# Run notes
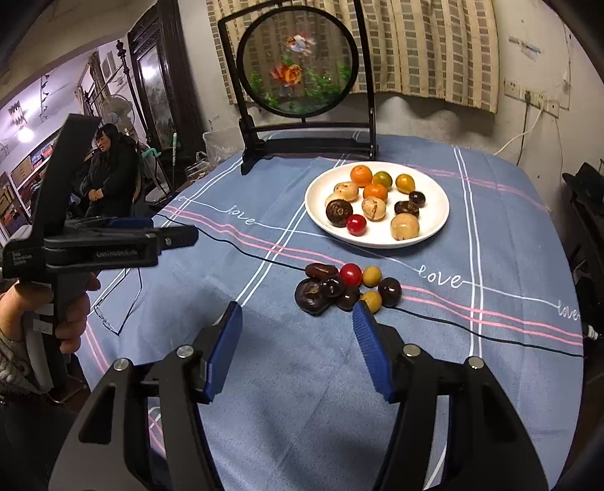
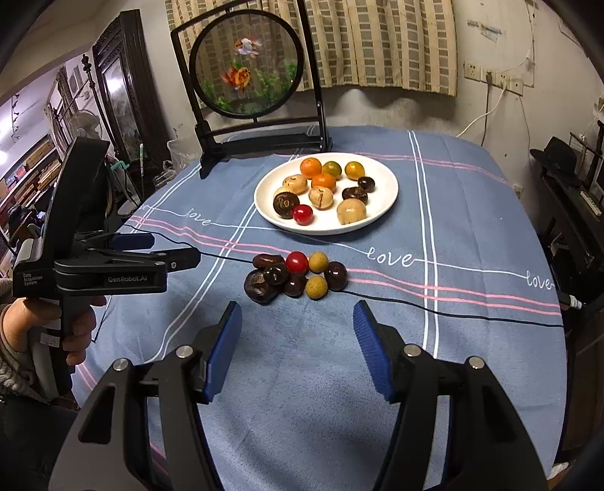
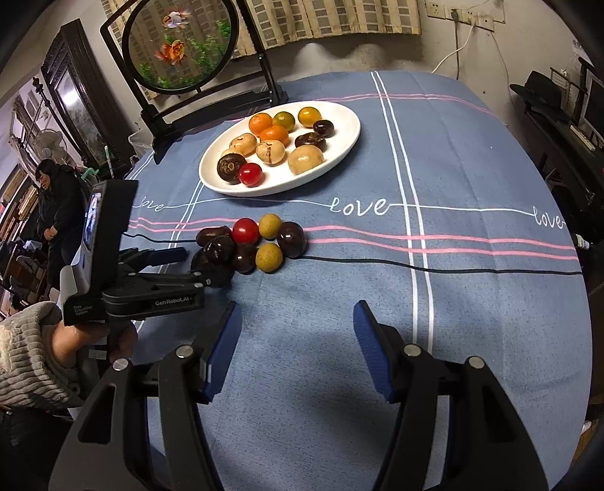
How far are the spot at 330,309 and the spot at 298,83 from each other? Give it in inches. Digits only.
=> 23.2
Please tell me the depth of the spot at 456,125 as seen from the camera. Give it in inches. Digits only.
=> 10.5
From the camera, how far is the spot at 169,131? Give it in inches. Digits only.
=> 20.0
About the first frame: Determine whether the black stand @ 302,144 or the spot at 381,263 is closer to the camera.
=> spot at 381,263
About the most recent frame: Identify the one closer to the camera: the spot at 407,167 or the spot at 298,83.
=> spot at 407,167
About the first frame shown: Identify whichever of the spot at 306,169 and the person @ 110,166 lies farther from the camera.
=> person @ 110,166
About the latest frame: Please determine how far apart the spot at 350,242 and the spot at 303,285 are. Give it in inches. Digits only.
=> 2.4
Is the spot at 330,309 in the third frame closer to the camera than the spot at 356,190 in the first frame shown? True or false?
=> true
